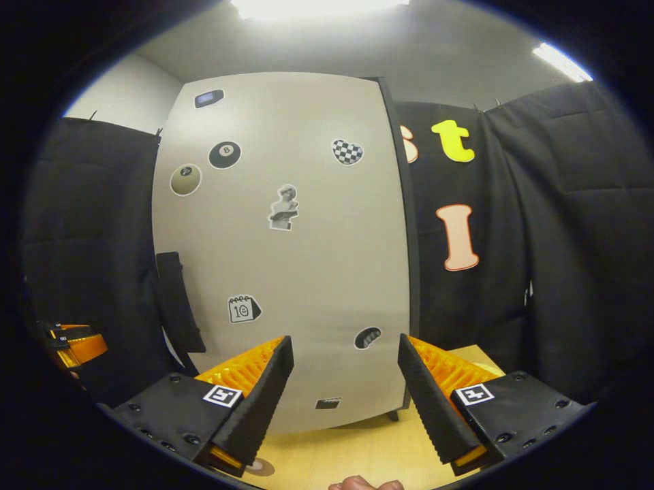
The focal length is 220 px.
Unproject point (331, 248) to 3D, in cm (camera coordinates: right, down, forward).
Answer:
(0.6, 0.5, 28.3)

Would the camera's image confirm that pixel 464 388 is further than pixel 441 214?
No

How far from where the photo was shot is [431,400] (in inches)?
2.55

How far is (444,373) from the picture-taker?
80 millimetres

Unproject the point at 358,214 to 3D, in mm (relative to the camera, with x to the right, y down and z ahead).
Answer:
(43, -48, 292)

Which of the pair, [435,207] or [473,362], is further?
[435,207]

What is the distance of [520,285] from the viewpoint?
2.042ft

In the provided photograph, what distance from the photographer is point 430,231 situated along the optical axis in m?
0.799

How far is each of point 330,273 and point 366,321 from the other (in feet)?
0.342

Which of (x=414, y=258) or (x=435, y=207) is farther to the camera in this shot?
(x=435, y=207)

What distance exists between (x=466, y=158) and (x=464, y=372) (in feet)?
3.508

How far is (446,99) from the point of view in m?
0.833

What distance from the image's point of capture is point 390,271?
31.0 centimetres

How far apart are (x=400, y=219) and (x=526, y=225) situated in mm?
768

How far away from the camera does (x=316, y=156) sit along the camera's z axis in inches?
10.69

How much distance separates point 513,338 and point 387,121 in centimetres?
103.3

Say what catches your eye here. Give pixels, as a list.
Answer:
- handle [179, 303]

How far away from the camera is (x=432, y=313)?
779mm
